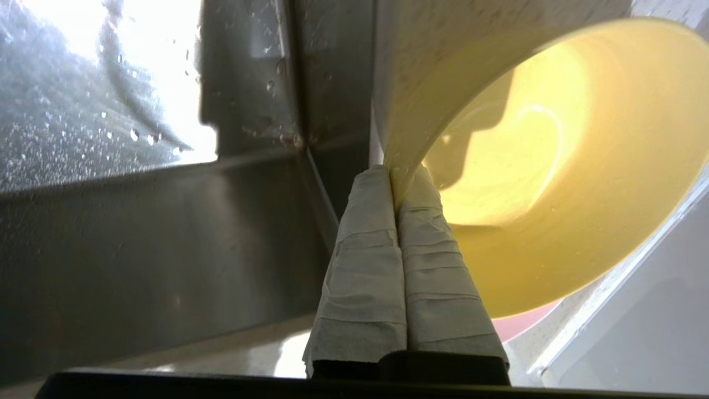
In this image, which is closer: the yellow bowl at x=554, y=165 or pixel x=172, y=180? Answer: The yellow bowl at x=554, y=165
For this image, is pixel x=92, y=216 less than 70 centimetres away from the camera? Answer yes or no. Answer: Yes
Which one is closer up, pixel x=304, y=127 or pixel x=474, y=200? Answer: Pixel x=474, y=200
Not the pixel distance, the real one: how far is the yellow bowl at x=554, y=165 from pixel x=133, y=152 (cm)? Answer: 38.7 centimetres
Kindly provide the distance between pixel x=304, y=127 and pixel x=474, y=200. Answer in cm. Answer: 24.1 centimetres
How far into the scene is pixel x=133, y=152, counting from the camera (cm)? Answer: 37.3 centimetres
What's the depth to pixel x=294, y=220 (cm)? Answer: 35.7 centimetres
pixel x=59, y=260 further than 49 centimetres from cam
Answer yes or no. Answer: No
